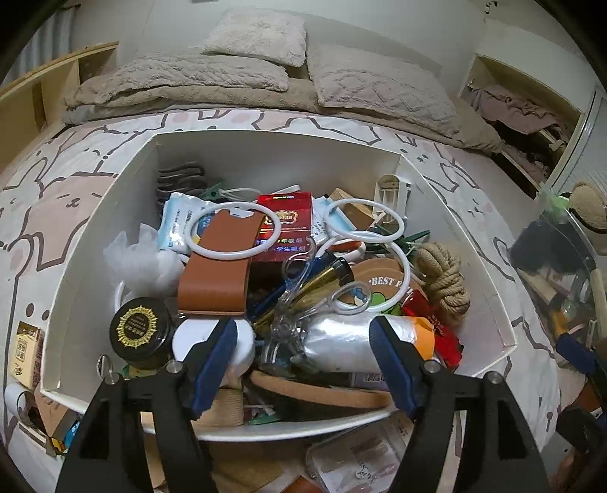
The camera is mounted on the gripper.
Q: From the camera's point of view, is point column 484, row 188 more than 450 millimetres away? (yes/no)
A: Yes
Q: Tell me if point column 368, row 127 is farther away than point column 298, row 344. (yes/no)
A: Yes
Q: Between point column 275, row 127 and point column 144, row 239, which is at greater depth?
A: Point column 275, row 127
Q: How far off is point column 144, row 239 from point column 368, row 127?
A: Approximately 703 millimetres
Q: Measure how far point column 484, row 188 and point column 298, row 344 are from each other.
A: Approximately 788 millimetres
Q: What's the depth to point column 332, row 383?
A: Approximately 138 millimetres
